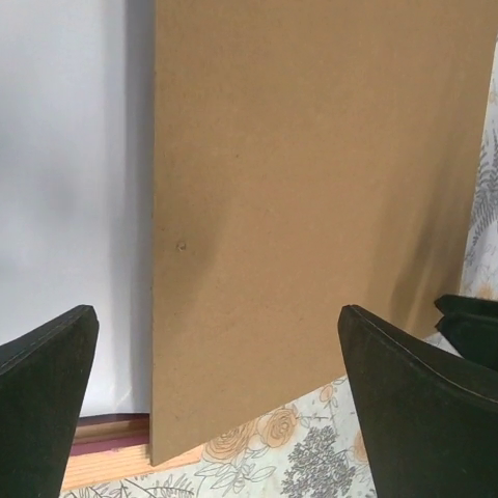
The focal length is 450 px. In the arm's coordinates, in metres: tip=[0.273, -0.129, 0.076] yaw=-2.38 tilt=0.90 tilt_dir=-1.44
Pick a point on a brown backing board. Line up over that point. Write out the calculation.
Brown backing board: at (320, 95)
Spot straight below the gripper: (156, 282)
Error right in the picture ≈ 0.092 m
Error up in the picture ≈ 0.082 m
Picture right, in the arm's axes = (cos(yaw), sin(yaw)) = (cos(-2.38), sin(-2.38)) = (-0.724, -0.690)
Picture up, in the arm's axes = (-sin(yaw), cos(yaw)) = (0.690, -0.724)
Move = error right × picture right + error up × picture up = 0.092 × (-0.724, -0.690) + 0.082 × (0.690, -0.724) = (-0.010, -0.123) m
Goal = tip + move = (0.273, -0.129) + (-0.010, -0.123) = (0.263, -0.252) m
Length of the move = √((-0.010)² + (-0.123)²) = 0.123 m
Lined up before the move (within 0.02 m)? 0.123 ≥ 0.02, so no
